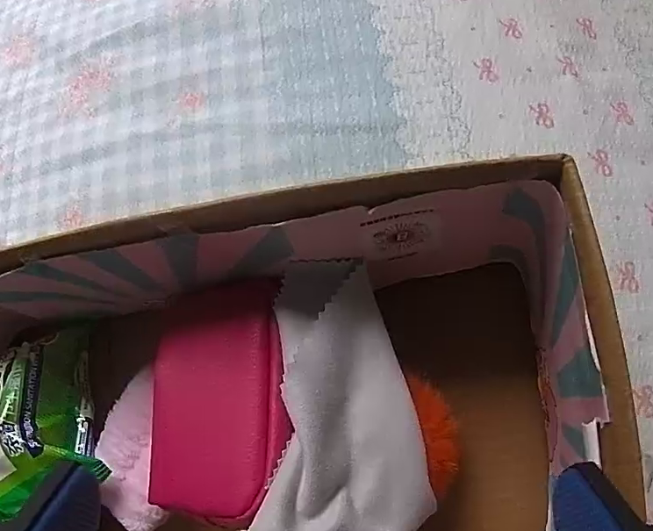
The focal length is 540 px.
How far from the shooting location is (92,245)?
19.2 centimetres

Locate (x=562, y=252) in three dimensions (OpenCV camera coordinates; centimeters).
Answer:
(7.9, -0.6, 17.0)

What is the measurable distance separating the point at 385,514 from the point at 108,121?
286 mm

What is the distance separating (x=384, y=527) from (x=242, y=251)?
11.4 cm

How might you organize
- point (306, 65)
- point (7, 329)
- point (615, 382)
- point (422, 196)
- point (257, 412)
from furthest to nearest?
1. point (306, 65)
2. point (7, 329)
3. point (257, 412)
4. point (422, 196)
5. point (615, 382)

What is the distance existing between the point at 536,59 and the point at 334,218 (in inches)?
7.14

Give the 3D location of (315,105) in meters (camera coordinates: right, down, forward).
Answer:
(-0.006, -0.090, 0.294)

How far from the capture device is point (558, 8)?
0.28 metres

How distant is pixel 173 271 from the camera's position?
0.707ft

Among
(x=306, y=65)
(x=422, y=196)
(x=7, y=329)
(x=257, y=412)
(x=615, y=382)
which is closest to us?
(x=615, y=382)

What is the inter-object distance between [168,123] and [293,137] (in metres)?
0.08

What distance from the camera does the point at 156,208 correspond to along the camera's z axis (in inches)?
11.73

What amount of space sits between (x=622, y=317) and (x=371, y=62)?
0.19m

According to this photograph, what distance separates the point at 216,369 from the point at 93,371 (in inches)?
4.38

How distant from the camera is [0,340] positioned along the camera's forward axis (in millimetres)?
271

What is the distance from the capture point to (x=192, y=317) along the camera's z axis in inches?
8.66

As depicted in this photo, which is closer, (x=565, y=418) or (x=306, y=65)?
(x=565, y=418)

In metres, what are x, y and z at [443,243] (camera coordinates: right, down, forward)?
(0.046, -0.009, 0.211)

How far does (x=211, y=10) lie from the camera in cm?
32.9

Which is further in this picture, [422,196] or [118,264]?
[118,264]

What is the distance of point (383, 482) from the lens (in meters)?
0.18

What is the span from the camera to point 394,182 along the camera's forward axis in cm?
17.0

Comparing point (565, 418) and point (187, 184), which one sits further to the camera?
point (187, 184)
